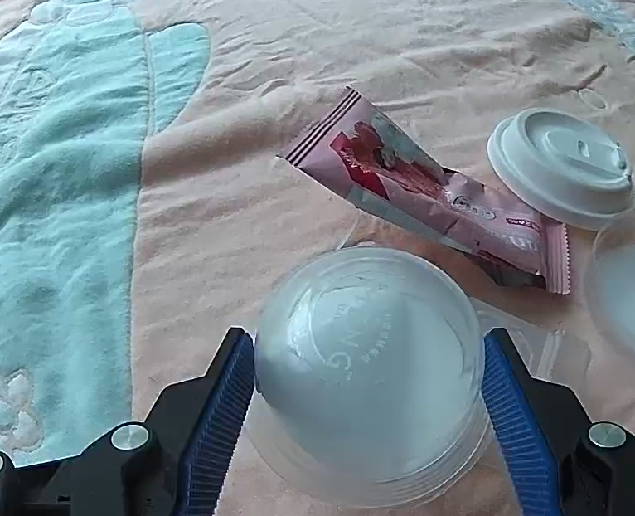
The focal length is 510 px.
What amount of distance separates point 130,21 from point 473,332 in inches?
13.22

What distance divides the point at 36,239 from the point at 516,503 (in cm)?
22.8

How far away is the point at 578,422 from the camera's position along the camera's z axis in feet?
0.265

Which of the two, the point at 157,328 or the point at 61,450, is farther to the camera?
the point at 157,328

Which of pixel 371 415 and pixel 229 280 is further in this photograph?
pixel 229 280

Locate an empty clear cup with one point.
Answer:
(370,377)

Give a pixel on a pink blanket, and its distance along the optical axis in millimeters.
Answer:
(448, 46), 338 millimeters

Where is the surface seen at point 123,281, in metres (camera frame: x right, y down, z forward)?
(-0.082, 0.011, 0.205)

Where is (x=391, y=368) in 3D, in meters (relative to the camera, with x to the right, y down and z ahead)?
(0.018, 0.028, 0.126)

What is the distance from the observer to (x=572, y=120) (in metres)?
0.268

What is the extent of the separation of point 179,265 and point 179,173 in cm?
5.5

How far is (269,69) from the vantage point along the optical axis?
30.3cm

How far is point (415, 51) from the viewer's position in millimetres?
330

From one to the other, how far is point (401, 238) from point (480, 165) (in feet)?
0.241

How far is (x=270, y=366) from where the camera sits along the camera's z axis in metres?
0.128

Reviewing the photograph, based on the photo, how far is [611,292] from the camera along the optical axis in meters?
0.216

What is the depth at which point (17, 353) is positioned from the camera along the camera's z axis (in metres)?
0.179

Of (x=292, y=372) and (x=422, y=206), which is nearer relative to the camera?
(x=292, y=372)

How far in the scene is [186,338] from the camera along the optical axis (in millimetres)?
192
